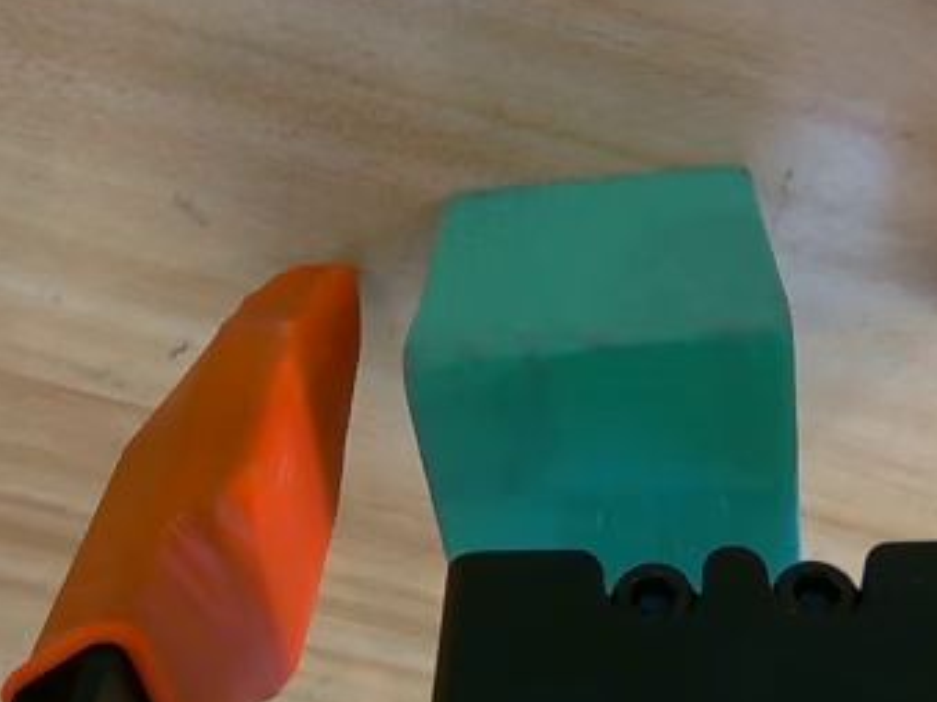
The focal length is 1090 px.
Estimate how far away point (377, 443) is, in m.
0.17
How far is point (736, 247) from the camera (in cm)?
12.3
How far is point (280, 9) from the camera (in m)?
0.14
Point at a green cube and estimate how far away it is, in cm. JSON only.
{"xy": [598, 368], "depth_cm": 11.0}
